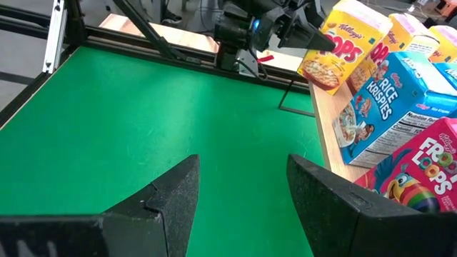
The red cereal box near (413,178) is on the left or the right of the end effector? right
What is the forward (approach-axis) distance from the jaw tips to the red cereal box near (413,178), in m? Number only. 0.07
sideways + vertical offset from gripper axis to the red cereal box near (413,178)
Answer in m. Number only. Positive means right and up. 0.15, -0.05
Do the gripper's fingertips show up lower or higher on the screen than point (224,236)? higher
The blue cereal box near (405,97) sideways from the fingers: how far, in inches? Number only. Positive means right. 6
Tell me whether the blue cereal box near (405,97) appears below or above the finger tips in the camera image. above
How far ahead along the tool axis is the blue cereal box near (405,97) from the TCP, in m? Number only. 0.12
